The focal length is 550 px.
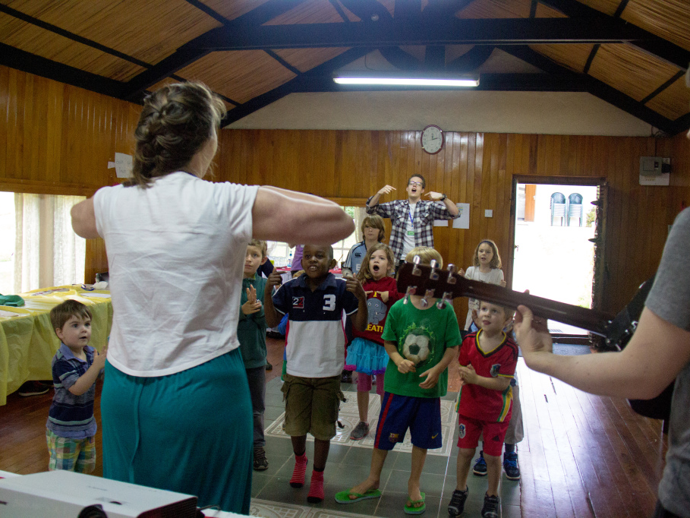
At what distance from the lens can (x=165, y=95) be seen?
1099 millimetres

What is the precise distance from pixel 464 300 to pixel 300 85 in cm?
406

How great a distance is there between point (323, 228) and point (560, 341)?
7560 mm

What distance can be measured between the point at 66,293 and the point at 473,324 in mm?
4063

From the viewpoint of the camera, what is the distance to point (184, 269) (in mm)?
1020

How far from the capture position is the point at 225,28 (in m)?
6.21

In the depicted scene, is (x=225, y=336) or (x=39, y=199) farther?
(x=39, y=199)

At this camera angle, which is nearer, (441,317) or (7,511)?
(7,511)

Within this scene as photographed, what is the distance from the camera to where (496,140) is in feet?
26.3

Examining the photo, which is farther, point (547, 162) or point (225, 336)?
point (547, 162)

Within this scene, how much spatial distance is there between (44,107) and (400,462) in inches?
187

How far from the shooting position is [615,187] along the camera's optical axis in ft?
25.6

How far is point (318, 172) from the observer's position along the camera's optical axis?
27.7ft

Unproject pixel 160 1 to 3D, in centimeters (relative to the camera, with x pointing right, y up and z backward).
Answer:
(-174, 242, -519)

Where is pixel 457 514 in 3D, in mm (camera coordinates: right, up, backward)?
(552, -1258, -2737)

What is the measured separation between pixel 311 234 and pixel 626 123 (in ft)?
26.1

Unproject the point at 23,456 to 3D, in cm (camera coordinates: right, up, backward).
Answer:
(-193, -118, -329)

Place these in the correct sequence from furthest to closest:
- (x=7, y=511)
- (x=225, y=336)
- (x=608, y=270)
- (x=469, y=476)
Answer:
(x=608, y=270)
(x=469, y=476)
(x=225, y=336)
(x=7, y=511)

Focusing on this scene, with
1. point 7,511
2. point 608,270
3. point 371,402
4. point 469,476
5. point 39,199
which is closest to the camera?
point 7,511

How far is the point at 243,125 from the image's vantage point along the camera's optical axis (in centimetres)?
868

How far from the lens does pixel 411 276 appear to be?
1462 millimetres

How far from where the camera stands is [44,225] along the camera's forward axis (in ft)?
19.6

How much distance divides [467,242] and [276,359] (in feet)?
11.4
